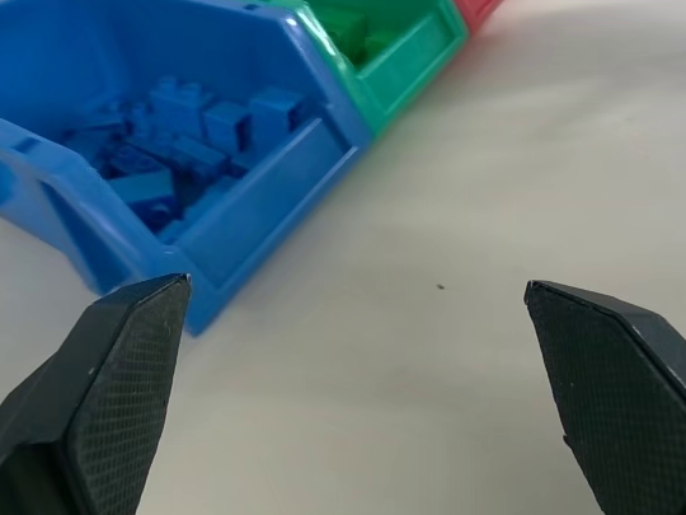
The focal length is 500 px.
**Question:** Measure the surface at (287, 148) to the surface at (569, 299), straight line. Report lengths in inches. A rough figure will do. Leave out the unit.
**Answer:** 5

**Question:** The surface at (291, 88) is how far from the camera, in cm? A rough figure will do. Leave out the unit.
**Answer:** 21

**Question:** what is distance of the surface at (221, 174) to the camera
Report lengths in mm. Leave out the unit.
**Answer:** 236

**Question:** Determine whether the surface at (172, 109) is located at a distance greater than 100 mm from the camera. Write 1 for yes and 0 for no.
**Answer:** 1

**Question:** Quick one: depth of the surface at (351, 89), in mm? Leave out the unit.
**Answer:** 219

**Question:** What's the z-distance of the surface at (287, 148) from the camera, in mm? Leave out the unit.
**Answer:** 195

